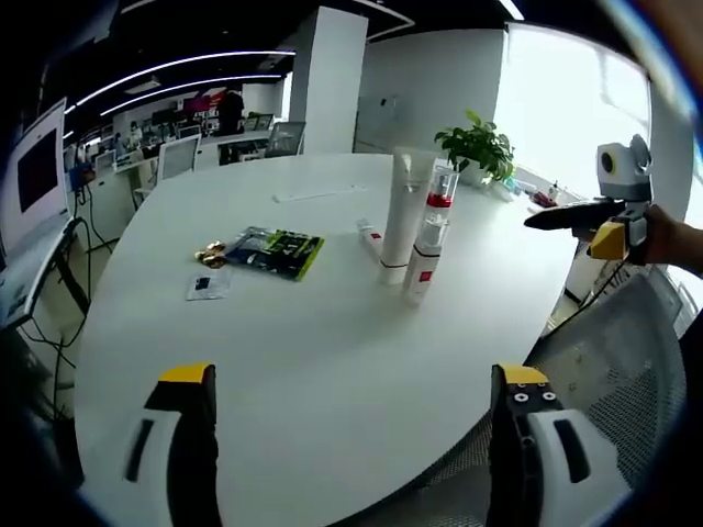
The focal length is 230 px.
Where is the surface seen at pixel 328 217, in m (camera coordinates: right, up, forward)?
(-0.057, 0.096, 0.479)

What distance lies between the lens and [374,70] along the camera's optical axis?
281.0cm

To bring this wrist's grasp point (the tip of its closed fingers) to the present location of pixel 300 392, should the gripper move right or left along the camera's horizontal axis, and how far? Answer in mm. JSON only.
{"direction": "left", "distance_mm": 49}

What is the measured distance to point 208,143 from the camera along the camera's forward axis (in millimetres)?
1783

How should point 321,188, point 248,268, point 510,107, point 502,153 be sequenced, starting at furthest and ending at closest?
point 510,107, point 502,153, point 321,188, point 248,268

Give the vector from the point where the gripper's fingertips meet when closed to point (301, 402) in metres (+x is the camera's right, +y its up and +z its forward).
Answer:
(-0.047, -0.076, 0.055)

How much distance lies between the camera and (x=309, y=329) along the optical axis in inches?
9.80

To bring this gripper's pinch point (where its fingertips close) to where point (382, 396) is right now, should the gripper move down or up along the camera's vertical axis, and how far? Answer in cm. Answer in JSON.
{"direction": "down", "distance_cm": 7.6}

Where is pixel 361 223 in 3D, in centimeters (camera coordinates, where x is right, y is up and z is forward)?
(1.2, 8.2, 47.1)

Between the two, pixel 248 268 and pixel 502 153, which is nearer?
pixel 248 268

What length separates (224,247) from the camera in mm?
355

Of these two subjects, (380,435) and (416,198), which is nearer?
(380,435)

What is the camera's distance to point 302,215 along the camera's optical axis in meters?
0.477

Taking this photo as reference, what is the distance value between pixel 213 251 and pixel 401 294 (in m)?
0.311

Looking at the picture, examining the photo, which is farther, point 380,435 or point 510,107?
point 510,107

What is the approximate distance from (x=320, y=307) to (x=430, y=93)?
124.65 inches

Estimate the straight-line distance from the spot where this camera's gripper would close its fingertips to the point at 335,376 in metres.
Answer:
0.103

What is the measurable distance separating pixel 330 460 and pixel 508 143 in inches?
52.17

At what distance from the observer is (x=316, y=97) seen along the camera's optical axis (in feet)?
7.373

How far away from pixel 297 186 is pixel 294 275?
1.348 feet

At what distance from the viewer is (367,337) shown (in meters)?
0.250

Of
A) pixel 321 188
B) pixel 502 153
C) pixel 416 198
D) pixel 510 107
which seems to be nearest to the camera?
pixel 416 198

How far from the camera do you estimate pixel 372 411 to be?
0.590 ft

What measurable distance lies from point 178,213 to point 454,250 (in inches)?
25.78

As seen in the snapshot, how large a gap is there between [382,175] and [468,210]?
0.354m

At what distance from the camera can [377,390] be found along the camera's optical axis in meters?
0.198

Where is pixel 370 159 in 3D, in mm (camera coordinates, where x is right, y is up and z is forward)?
(75, 523, 1087)
